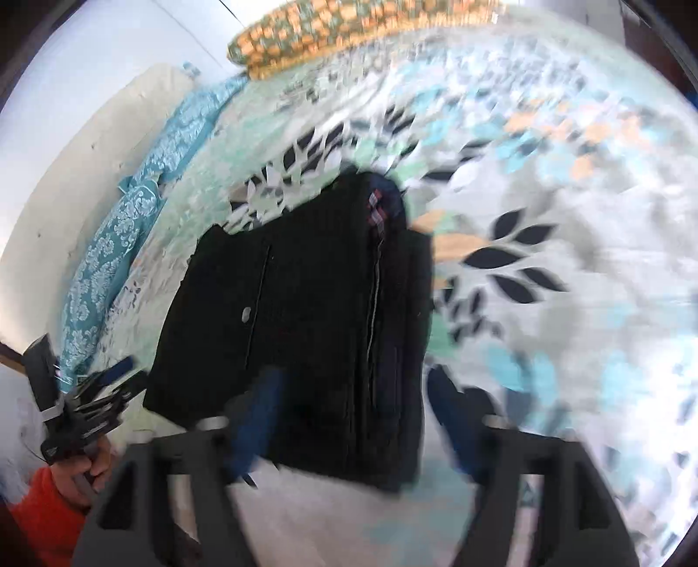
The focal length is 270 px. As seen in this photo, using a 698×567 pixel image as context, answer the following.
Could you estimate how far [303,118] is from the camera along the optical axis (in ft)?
1.361

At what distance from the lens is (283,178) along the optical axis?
1.165ft

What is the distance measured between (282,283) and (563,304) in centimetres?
18.9

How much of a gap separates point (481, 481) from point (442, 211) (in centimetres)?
20.3

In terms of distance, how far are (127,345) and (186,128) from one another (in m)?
0.842

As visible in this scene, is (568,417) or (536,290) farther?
(536,290)

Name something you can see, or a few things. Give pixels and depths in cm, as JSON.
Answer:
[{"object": "pants", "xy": [305, 314], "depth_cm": 15.0}]

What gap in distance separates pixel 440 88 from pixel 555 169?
0.221 meters

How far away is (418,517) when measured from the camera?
0.397ft

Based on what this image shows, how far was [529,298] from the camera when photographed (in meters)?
0.152

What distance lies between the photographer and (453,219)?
204 millimetres

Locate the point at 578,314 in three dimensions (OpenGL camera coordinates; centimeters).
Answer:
(14.8, -0.9, -13.0)

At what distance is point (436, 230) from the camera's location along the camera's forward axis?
0.207m

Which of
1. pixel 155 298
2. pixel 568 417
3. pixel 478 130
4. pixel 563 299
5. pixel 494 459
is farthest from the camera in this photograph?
pixel 155 298

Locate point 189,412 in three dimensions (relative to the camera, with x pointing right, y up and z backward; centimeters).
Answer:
(-15.1, -10.4, -20.1)

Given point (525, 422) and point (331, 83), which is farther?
point (331, 83)

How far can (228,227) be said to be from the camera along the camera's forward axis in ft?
1.242

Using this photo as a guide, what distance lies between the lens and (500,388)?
139mm
